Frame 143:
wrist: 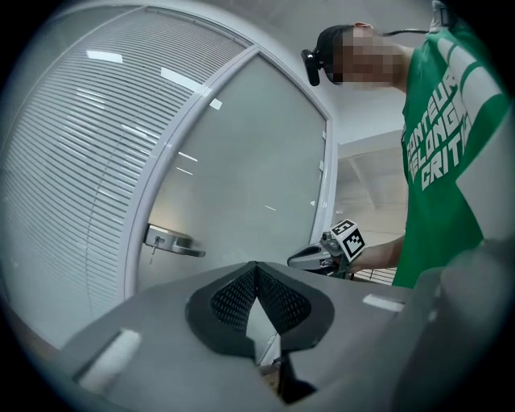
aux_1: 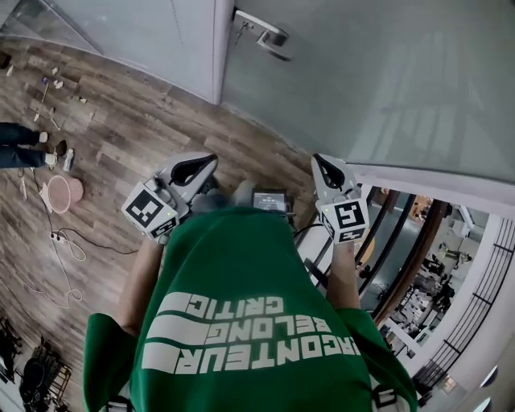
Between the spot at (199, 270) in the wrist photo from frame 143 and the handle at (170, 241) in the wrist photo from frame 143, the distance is 16 cm.
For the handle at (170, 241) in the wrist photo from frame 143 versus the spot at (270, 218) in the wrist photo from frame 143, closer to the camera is the handle at (170, 241) in the wrist photo from frame 143.
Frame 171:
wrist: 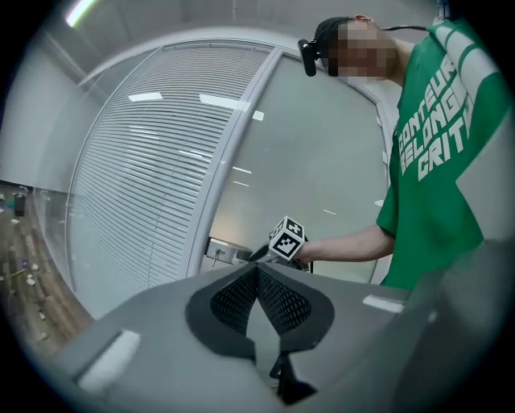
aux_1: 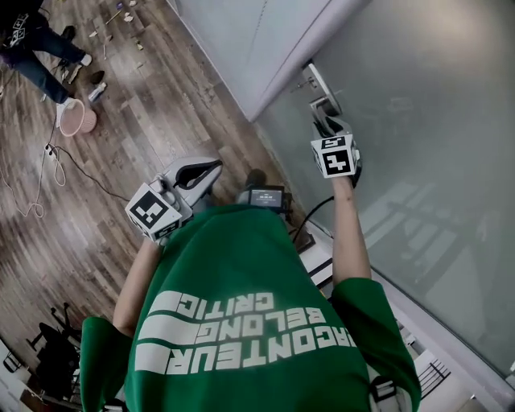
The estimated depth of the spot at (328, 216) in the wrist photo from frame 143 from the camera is 78 cm.
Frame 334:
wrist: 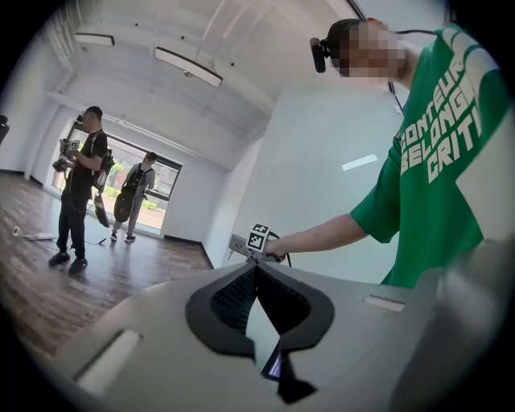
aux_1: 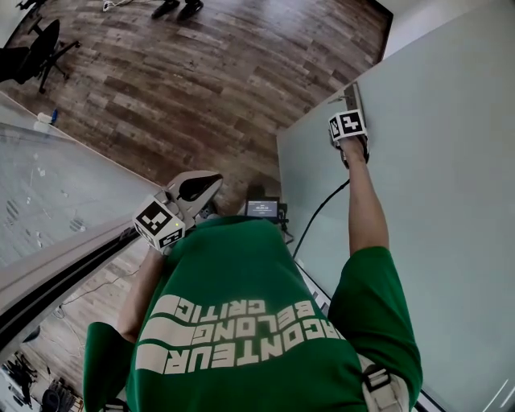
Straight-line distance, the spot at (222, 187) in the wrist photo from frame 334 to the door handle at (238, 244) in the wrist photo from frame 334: 267 cm.
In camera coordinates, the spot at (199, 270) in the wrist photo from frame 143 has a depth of 42 cm.
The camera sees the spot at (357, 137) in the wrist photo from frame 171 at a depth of 49 cm.
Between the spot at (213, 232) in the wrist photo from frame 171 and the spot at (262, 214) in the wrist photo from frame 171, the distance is 18 cm.
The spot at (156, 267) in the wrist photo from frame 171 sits 35 cm from the camera.
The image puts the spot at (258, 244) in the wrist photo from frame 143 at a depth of 56 cm.
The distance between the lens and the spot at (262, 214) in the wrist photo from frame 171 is 42 cm.
